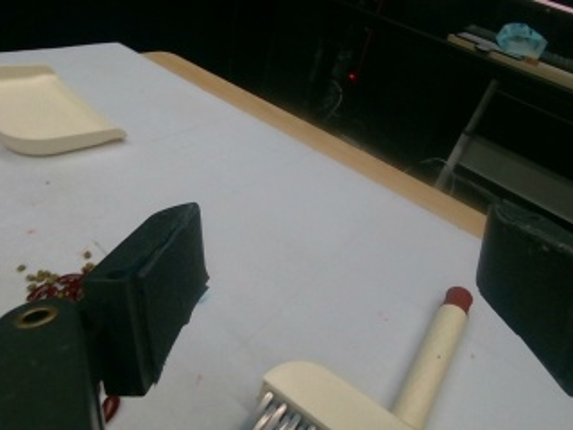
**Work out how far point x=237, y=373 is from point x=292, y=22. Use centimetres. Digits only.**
168.5

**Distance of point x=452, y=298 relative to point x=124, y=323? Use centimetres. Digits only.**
29.2

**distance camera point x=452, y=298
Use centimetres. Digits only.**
30.5

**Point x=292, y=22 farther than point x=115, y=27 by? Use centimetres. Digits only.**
45.1

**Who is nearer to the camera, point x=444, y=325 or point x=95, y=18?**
point x=444, y=325

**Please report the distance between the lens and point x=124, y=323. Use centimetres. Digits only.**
6.7

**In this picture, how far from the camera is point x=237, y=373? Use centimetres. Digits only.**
24.4

